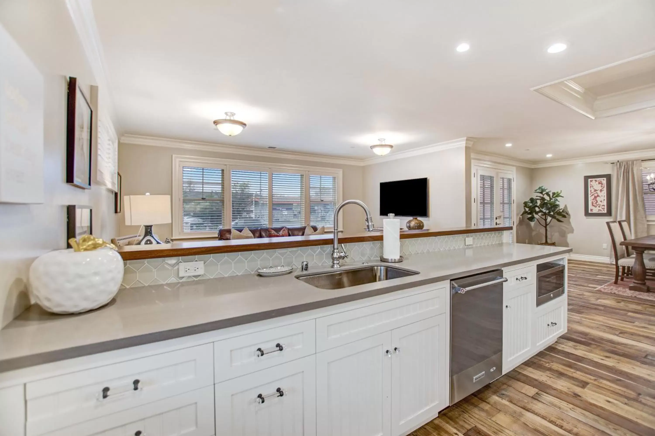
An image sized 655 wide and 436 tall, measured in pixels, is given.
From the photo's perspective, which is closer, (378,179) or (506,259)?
(506,259)

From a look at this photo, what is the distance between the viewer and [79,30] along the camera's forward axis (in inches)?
68.8

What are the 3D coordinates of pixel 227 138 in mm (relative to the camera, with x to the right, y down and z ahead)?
(-1703, -1358, 4945)

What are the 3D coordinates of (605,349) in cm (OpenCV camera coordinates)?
(252, 119, 264)

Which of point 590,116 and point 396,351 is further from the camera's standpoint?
point 590,116

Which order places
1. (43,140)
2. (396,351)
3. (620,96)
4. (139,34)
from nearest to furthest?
(43,140) < (396,351) < (139,34) < (620,96)

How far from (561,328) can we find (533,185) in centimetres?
607

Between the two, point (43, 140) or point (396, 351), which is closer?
point (43, 140)

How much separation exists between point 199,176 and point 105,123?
113 inches

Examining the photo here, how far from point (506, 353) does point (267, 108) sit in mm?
3332

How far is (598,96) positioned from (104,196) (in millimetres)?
5710

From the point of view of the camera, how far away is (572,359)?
249cm

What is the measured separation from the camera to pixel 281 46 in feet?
7.02

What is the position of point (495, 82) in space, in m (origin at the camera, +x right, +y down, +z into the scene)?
(1.57, -1.27, 2.73)

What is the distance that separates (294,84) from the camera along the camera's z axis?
9.16 ft

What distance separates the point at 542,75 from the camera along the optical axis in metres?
2.58

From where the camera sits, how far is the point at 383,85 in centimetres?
281

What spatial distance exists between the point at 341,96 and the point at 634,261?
17.2ft

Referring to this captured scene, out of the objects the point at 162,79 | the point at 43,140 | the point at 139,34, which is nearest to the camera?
the point at 43,140

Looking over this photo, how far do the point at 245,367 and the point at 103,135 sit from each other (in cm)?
224

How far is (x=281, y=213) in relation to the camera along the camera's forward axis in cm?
622

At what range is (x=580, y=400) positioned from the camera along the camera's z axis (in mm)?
1958

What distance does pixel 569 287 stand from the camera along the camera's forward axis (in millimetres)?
4691
